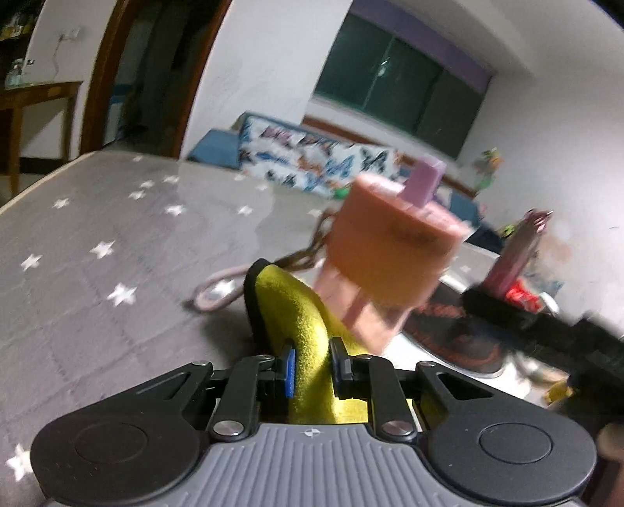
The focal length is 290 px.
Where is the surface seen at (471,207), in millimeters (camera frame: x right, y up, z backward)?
(1525, 674, -2511)

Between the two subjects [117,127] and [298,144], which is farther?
[117,127]

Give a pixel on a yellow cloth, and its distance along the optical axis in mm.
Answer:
(308, 335), 135 mm

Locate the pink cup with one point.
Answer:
(384, 254)

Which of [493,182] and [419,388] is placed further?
[493,182]

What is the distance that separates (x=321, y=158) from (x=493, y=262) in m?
1.36

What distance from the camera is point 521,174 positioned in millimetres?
2236

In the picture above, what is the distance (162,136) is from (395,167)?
277.0cm

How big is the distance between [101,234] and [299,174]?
1626mm

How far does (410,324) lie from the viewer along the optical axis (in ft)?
1.07

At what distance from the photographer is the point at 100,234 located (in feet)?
0.80

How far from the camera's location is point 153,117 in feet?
9.76

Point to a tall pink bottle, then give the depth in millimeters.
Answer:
(518, 250), 446 millimeters

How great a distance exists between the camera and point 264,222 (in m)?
0.40

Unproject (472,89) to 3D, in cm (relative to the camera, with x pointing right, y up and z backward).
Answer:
(188.4, 224.8, -258.6)

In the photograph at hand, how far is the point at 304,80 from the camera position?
170.9 centimetres

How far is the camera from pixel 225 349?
0.20 m

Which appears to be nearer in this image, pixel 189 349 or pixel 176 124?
pixel 189 349

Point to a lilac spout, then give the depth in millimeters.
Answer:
(425,183), 166 millimeters

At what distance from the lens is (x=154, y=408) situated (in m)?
0.06

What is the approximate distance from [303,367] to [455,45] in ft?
12.33
